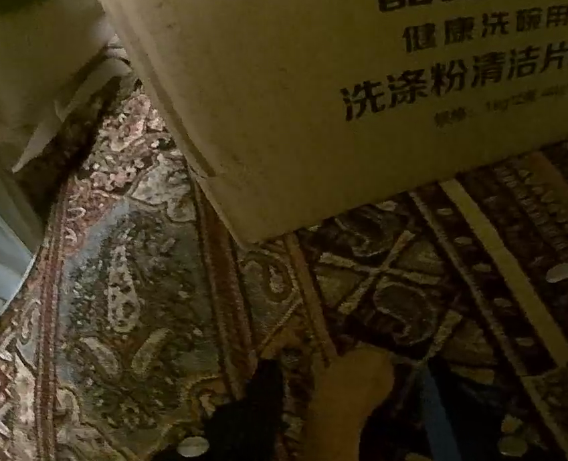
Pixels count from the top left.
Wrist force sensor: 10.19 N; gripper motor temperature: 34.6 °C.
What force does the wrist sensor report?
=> 10.19 N
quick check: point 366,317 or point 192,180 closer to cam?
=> Point 366,317.
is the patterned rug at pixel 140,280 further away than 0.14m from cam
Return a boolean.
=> True
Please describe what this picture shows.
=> The picture shows a brown cardboard box with dark Chinese lettering on an ornately patterned textile, with parts of the gripper visible along the bottom edge.
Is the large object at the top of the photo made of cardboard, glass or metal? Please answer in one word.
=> Cardboard
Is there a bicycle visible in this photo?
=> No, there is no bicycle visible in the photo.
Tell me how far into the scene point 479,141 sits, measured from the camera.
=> 0.142m.
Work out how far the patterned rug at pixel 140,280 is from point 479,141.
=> 0.152m.
